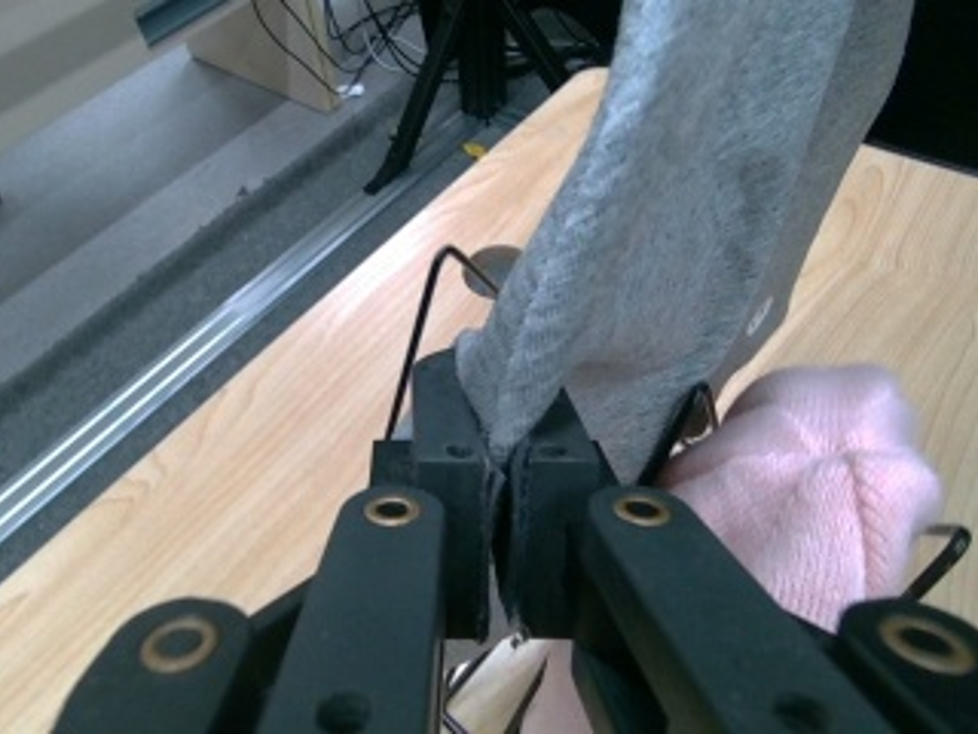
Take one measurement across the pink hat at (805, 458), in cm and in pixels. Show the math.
True size ≈ 5.8 cm
Edges: (742, 395), (906, 560)
Size in the image = √((906 - 742)² + (560 - 395)²) = 233 px
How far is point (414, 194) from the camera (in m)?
1.411
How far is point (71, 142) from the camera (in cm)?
167.2
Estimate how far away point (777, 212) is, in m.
0.118
